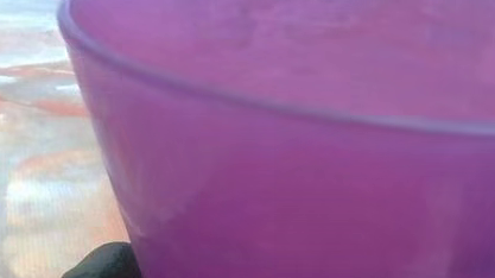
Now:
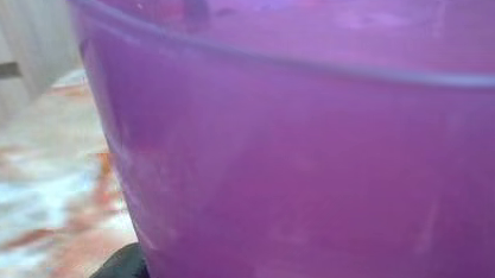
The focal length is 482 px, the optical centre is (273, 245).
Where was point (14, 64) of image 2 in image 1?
out of view
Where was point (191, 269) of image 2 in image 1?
moved
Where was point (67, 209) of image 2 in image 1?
out of view
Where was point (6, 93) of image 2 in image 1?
out of view
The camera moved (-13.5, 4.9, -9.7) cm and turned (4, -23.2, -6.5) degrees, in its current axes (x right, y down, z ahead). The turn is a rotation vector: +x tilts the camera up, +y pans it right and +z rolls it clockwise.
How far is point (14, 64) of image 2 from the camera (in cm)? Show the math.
Match in image 1: out of view, so can't triangulate
Depth by eye ~ 80.7 cm
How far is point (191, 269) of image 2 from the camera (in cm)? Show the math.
Match in image 1: it moved, so can't triangulate
Depth by eye ~ 6.1 cm
